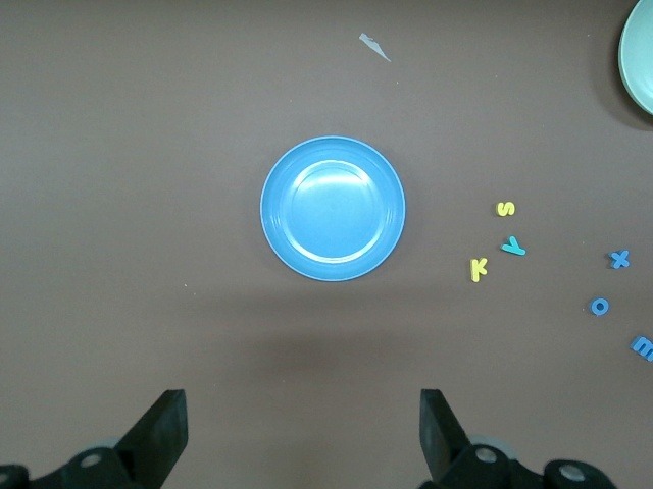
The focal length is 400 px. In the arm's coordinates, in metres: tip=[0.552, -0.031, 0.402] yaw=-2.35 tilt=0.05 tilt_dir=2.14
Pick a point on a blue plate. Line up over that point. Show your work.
Blue plate: at (332, 199)
Going straight down, the gripper lands at: (325, 255)
Offset right in the picture ≈ 0.010 m
Offset up in the picture ≈ 0.079 m
Picture right, in the arm's axes = (cos(yaw), sin(yaw)) = (cos(-2.35), sin(-2.35)) = (-0.703, -0.711)
Picture up, in the arm's axes = (-sin(yaw), cos(yaw)) = (0.711, -0.703)
Move = offset right · picture right + offset up · picture up = 0.010 · (-0.703, -0.711) + 0.079 · (0.711, -0.703) = (0.049, -0.063) m
Target = tip + move = (0.552, -0.031) + (0.049, -0.063) = (0.601, -0.094) m
Length of the move = √(0.049² + (-0.063)²) = 0.080 m
Already lined up (within 0.02 m)? 0.080 ≥ 0.02, so no
